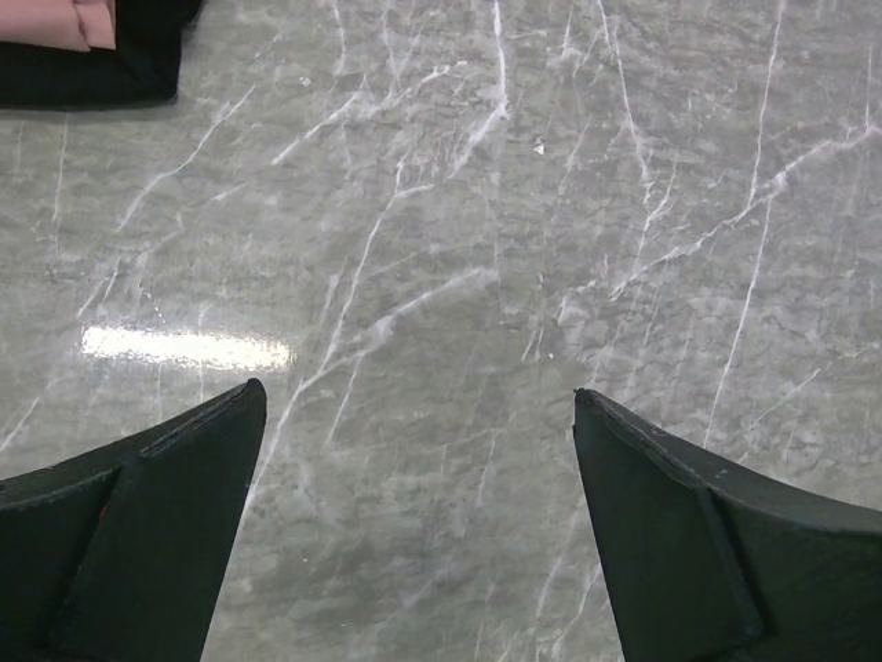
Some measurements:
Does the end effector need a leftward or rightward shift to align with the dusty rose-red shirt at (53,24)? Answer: left
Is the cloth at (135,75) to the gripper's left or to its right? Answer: left
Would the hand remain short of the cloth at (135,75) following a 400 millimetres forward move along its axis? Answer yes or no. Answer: no
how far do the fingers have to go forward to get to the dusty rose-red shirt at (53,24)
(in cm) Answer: 22.1 centimetres
